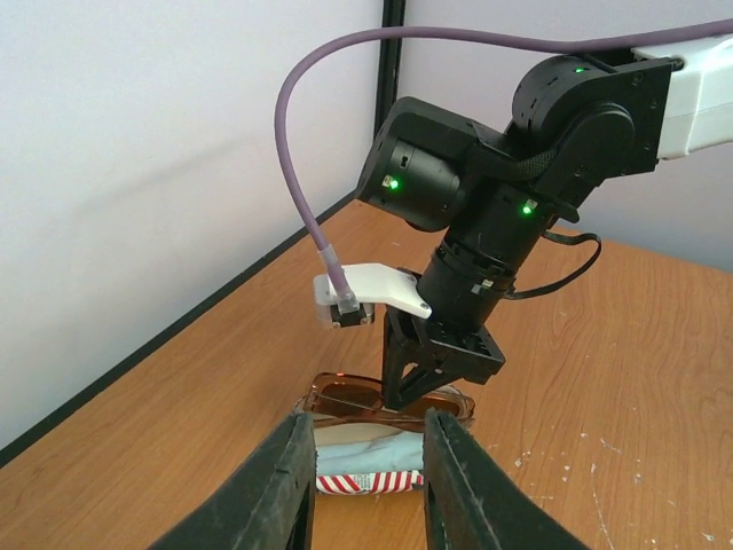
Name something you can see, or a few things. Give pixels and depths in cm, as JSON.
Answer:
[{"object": "sunglasses", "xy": [349, 397], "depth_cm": 35.5}]

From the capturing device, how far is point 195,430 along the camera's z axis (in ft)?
1.358

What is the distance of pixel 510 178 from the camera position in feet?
0.851

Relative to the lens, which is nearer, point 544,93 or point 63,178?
point 544,93

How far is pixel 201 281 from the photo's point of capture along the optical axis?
0.577 meters

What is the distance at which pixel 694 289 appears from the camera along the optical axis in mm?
641

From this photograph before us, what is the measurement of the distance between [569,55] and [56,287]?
0.452 m

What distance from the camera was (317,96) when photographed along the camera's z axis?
67.6 centimetres

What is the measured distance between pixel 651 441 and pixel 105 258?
0.563 meters

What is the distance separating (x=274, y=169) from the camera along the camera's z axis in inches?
25.09

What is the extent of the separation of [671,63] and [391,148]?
0.489 feet

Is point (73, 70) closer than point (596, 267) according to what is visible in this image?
Yes

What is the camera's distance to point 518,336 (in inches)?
21.34

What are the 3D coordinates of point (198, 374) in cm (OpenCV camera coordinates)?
(-17.2, 10.2, 46.8)

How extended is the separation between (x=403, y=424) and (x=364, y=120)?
0.614 m

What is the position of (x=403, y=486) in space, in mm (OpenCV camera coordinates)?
(31, 157, 334)

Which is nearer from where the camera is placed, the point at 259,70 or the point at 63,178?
the point at 63,178

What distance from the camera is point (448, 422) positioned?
85 mm
